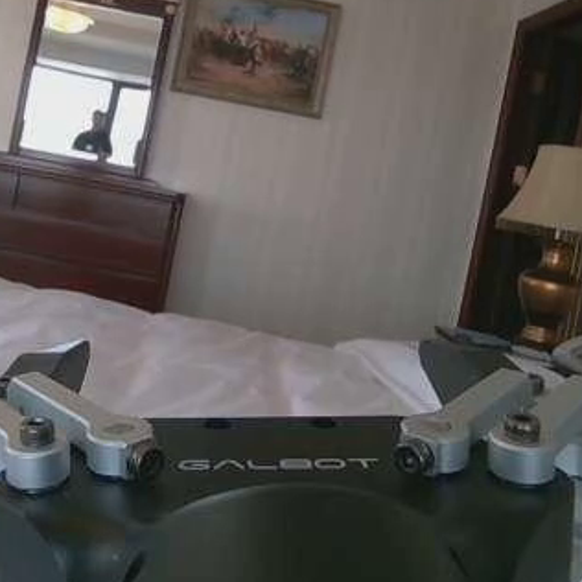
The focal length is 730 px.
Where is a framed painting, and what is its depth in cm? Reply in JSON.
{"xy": [256, 48], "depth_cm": 373.6}
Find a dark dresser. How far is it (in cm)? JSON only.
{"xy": [48, 225], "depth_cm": 324.8}
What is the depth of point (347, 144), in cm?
377.9
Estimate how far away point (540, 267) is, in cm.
253.6
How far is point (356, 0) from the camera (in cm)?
376.5
